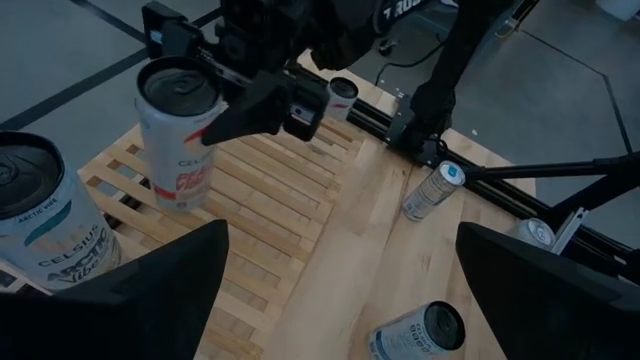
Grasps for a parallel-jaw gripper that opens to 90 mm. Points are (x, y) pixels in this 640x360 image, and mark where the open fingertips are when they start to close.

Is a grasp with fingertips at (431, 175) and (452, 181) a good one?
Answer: No

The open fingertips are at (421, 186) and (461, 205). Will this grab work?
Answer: No

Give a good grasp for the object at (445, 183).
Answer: [[427, 168], [457, 196]]

